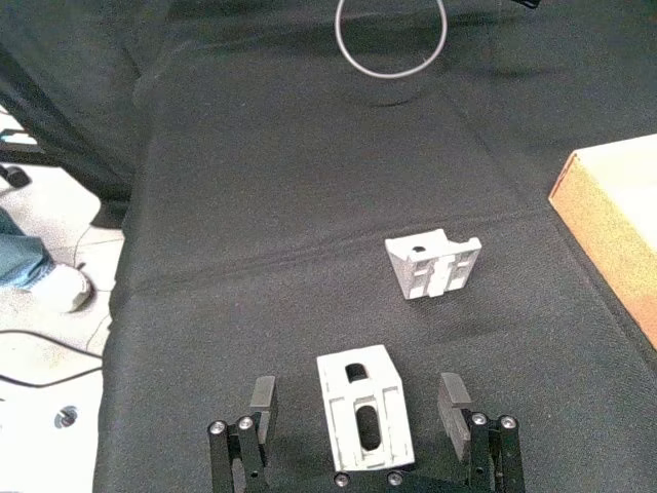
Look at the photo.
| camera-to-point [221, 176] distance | 29 centimeters |
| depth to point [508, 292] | 22 centimeters |
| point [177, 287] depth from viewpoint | 24 centimeters |
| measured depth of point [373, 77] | 35 centimeters |
